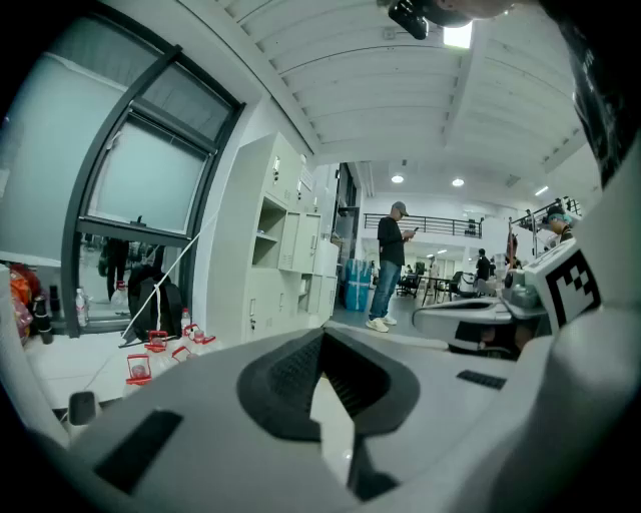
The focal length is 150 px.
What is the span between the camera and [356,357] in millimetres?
74

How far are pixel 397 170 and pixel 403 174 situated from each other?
271 millimetres

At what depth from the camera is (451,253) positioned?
447.6cm

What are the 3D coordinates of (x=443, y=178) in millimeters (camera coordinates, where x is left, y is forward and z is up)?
(-4237, 4073, 2672)

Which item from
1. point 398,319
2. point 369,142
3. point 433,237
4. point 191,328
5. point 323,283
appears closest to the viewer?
point 191,328

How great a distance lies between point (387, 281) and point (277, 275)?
4.577 feet

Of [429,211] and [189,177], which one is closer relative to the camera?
[189,177]

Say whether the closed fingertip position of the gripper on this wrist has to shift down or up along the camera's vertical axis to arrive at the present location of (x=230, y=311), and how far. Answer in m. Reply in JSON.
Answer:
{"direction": "down", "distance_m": 0.275}

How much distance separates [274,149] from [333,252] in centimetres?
126.8

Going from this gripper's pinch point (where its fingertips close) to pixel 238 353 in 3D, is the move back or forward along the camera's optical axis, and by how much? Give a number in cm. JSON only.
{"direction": "back", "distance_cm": 4.3}

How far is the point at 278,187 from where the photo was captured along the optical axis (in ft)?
3.01

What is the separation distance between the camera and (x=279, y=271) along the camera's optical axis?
1031 mm

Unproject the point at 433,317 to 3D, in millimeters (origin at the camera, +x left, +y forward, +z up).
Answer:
(-115, 129, -64)

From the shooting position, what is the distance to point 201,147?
895 millimetres

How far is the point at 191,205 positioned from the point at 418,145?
259.6 centimetres

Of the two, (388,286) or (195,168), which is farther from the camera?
(388,286)

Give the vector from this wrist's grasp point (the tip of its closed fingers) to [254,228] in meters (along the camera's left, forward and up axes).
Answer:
(0.372, 0.672, 0.199)

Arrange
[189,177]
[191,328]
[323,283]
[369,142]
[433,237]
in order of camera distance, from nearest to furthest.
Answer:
1. [191,328]
2. [189,177]
3. [323,283]
4. [369,142]
5. [433,237]

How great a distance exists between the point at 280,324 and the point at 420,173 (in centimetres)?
604.4

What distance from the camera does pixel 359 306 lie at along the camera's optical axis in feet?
8.23

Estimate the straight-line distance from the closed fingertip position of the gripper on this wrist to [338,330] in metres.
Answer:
0.01

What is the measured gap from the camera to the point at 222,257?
0.85m

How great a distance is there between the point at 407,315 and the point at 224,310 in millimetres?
2692

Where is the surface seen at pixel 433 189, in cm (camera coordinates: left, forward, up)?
(-400.5, 443.5, 235.6)

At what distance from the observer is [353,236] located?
385.4 cm

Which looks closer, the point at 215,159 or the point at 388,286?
the point at 215,159

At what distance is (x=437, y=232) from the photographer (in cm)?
467.0
